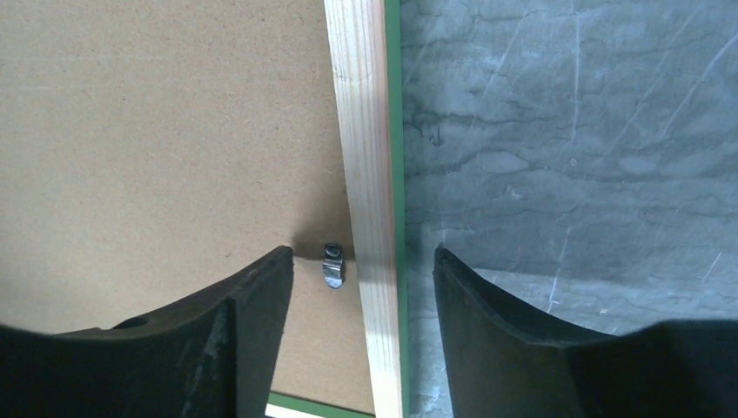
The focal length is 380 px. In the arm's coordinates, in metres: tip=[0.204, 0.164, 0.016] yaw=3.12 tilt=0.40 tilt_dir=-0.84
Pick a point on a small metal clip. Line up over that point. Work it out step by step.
Small metal clip: at (334, 252)
Spot straight below the gripper: (361, 254)
Offset right in the image: about -0.011 m
Offset up in the image: about -0.001 m
Image right, in the arm's axes = (cos(yaw), sin(yaw)) = (cos(3.12), sin(3.12)) = (-1.000, 0.022)
Image up, in the arm's axes = (-sin(yaw), cos(yaw)) = (-0.022, -1.000)
Move = offset right * image right + offset up * image up = -0.011 * (-1.000, 0.022) + (-0.001) * (-0.022, -1.000) = (0.011, 0.001) m
Target = tip + move = (0.204, 0.164) + (0.011, 0.001) = (0.215, 0.165) m
Distance to move = sqrt(0.011^2 + 0.001^2) = 0.011 m
Lined up before moving (within 0.02 m)? 0.011 < 0.02, so yes
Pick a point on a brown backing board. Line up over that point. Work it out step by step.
Brown backing board: at (172, 169)
Spot straight below the gripper: (361, 254)
Offset right in the image: about -0.080 m
Offset up in the image: about 0.026 m
Image right, in the arm's axes = (cos(yaw), sin(yaw)) = (cos(3.12), sin(3.12)) = (-1.000, 0.022)
Image up, in the arm's axes = (-sin(yaw), cos(yaw)) = (-0.022, -1.000)
Move = offset right * image right + offset up * image up = -0.080 * (-1.000, 0.022) + 0.026 * (-0.022, -1.000) = (0.079, -0.028) m
Target = tip + move = (0.204, 0.164) + (0.079, -0.028) = (0.283, 0.136) m
Distance to move = sqrt(0.079^2 + (-0.028)^2) = 0.084 m
Lined up before moving (within 0.02 m)? 0.084 >= 0.02, so no
